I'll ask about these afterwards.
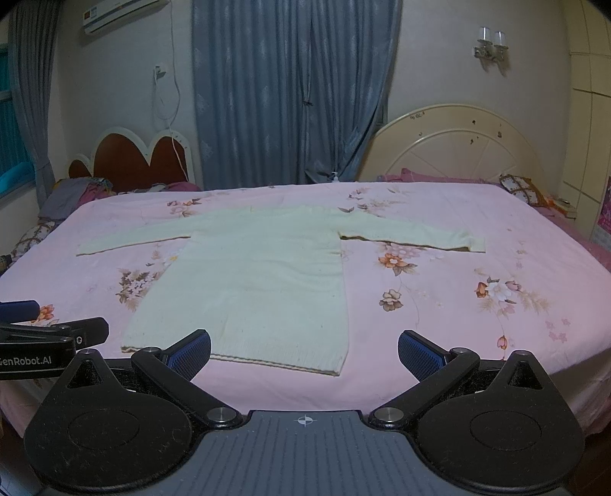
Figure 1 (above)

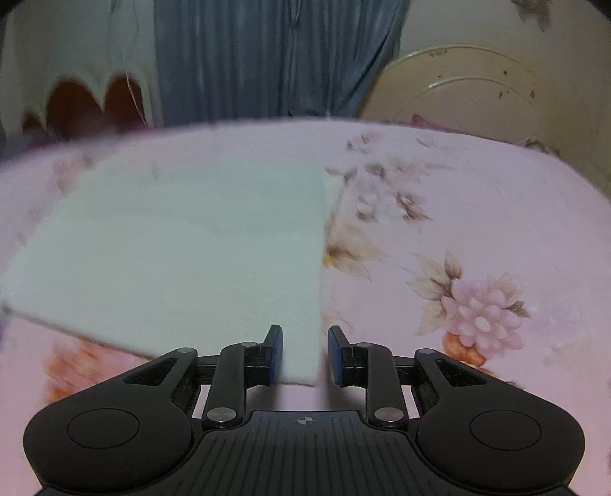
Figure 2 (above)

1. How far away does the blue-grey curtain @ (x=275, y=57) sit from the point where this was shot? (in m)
1.159 meters
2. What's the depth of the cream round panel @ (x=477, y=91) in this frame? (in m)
1.192 meters
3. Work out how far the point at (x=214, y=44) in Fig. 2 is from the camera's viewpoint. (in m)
1.089 meters
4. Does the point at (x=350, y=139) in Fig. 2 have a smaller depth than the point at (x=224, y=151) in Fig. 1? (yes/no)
yes
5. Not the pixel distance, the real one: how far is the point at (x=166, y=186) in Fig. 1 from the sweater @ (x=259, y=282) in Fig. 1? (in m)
1.781 meters
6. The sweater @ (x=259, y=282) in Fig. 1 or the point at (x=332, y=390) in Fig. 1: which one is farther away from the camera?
the sweater @ (x=259, y=282) in Fig. 1
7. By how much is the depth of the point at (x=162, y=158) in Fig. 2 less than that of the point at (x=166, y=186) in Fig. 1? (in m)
1.421 meters
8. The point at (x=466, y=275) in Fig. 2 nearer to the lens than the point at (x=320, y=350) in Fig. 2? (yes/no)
no
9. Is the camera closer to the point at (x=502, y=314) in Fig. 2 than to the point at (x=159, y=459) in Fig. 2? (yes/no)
no
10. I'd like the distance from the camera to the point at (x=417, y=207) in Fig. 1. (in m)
0.744 meters
